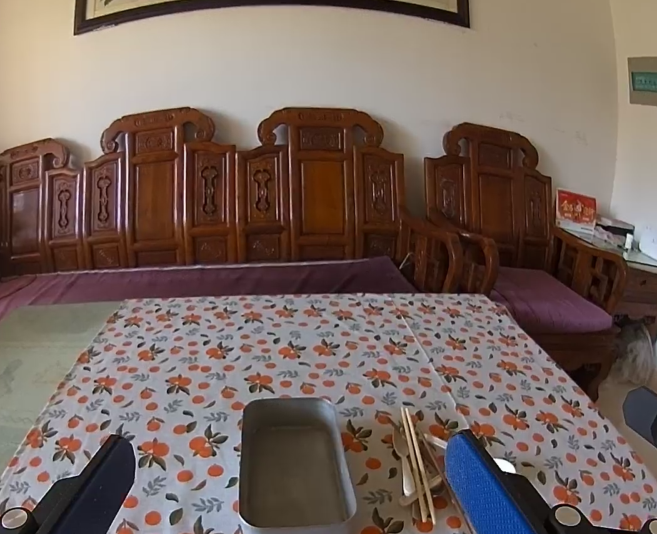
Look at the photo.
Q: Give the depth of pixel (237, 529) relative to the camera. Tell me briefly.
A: 0.34 meters from the camera.
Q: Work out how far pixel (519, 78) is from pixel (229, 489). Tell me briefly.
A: 2.03 meters or so.
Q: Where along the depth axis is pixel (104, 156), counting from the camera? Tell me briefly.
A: Roughly 1.45 meters from the viewpoint.
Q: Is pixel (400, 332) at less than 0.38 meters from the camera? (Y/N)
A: N.
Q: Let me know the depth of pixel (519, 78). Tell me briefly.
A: Looks like 1.59 meters.
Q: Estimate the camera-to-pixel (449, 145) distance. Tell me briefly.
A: Roughly 1.63 meters.
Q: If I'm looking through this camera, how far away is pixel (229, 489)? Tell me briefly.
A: Around 0.40 meters.
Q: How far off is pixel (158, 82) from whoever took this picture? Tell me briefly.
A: Estimated at 1.44 meters.
